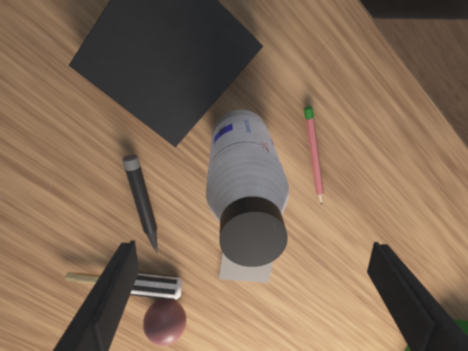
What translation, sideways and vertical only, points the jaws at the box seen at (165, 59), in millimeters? left 50 mm, then up 66 mm
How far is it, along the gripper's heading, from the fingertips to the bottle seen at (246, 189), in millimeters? 31 mm
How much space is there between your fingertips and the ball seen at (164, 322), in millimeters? 216 mm
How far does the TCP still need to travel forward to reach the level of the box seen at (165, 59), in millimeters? 111 mm
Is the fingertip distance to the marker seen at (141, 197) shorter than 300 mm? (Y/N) Y
